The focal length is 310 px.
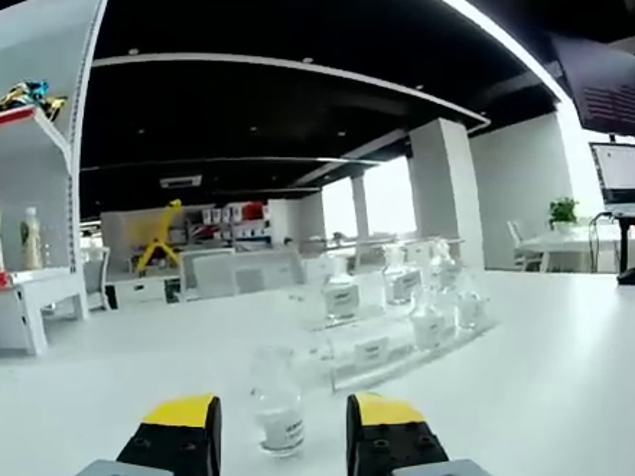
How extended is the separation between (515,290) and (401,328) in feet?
1.657

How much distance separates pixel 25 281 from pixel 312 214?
5727mm

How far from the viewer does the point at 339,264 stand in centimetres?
40.8

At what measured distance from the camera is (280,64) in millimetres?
2706

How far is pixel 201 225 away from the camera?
529.7 centimetres

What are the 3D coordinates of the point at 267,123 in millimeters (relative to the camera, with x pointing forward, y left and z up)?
(4173, 691, 1670)

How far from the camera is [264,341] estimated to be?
20.98 inches

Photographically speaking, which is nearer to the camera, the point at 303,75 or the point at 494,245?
the point at 303,75

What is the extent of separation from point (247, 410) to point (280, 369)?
118 millimetres

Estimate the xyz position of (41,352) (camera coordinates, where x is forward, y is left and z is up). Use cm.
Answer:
(38.6, 54.3, -22.9)

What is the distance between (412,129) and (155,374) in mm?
5267

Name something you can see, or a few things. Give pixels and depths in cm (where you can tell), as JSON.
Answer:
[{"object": "clear acrylic reagent rack", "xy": [388, 329]}, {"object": "white display shelf", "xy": [36, 206], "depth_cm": 60.5}, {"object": "small clear reagent bottle", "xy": [277, 401]}]

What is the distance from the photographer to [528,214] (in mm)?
4268

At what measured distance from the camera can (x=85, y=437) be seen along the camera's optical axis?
0.616 feet

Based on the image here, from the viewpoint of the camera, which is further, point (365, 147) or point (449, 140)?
point (365, 147)

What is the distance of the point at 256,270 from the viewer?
3.921 feet

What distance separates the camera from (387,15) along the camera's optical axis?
2274mm

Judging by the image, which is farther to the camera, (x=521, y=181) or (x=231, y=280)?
(x=521, y=181)
